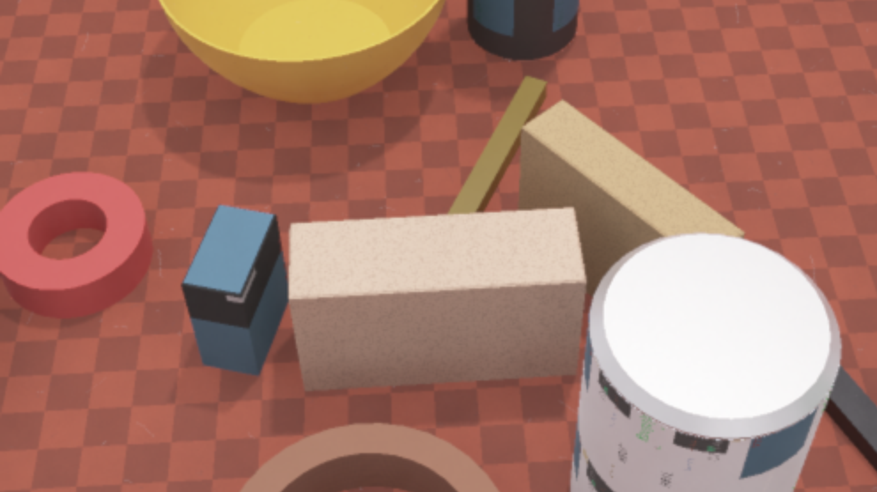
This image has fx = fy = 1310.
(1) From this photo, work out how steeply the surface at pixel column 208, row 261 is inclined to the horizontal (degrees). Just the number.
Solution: 0
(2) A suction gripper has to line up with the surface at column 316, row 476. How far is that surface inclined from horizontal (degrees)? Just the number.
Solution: 89
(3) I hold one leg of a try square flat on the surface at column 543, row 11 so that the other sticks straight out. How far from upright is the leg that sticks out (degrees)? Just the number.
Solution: 90
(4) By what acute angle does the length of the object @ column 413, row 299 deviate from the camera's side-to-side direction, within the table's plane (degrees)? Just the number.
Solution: 3
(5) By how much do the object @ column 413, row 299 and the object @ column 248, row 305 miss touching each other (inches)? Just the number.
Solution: 0.4
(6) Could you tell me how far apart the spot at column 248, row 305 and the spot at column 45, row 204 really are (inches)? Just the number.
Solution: 4.7
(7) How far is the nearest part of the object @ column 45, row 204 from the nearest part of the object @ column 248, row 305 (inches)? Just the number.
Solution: 1.5
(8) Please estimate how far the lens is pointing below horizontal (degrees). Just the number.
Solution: 51
